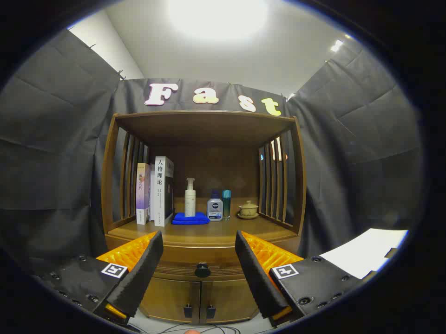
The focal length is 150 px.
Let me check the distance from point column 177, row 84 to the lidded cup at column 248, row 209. 61.2 inches.
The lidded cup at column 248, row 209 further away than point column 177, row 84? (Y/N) N.
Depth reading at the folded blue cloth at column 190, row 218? 19.5 inches.
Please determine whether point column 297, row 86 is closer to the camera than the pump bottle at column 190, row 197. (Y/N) N.
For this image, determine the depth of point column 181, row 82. 53.8 inches.
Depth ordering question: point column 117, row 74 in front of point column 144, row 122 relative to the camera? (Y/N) N.
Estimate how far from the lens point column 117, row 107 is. 38.4 inches.
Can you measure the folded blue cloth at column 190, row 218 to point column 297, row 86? 100.2 inches.
